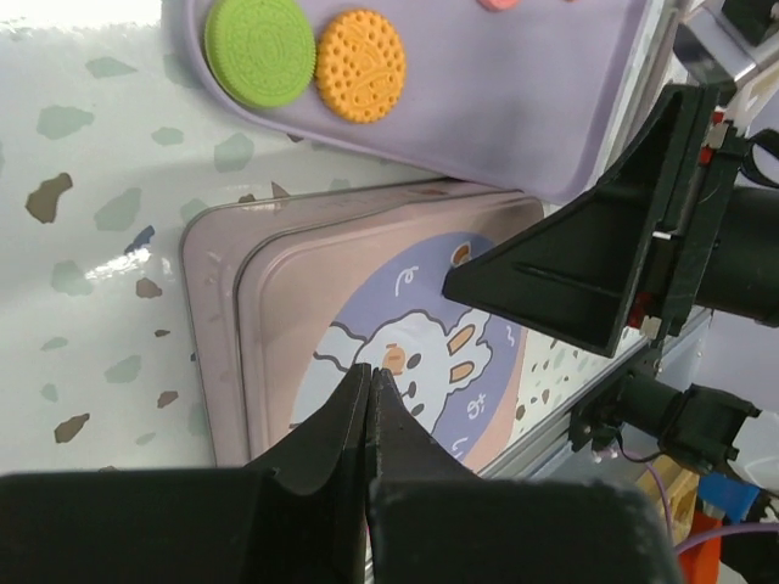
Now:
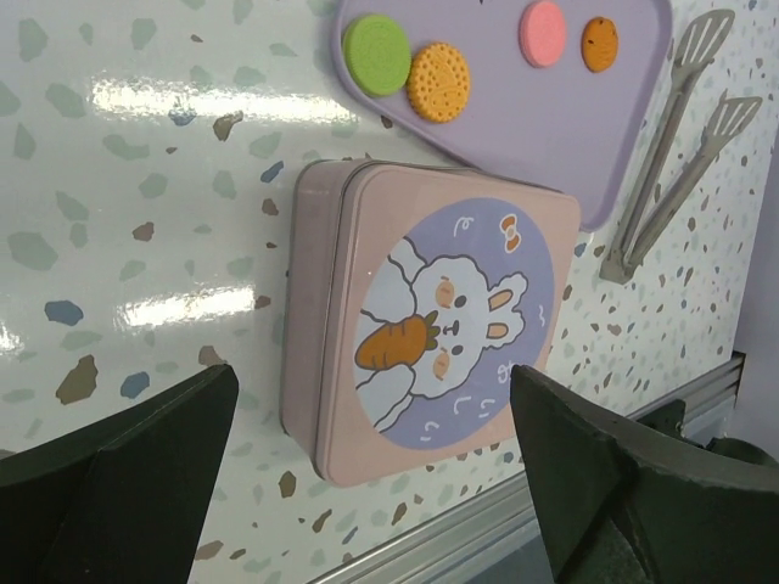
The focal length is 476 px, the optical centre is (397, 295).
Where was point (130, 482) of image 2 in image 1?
on the gripper
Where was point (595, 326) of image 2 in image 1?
hidden
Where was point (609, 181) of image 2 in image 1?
[587, 136]
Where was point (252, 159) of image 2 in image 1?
[104, 236]
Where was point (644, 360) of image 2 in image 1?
hidden
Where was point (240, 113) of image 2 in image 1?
[65, 178]
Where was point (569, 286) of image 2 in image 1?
hidden
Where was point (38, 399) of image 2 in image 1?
out of view
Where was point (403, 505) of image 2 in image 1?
hidden
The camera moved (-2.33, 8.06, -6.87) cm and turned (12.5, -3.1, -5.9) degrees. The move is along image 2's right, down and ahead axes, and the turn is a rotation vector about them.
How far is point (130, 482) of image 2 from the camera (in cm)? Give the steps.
Match in image 1: it moves with the camera, so can't triangulate
Depth by eye ≈ 8.9 cm
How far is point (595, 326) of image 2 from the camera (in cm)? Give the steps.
Match in image 1: hidden, so can't triangulate
Depth by eye ≈ 49.3 cm
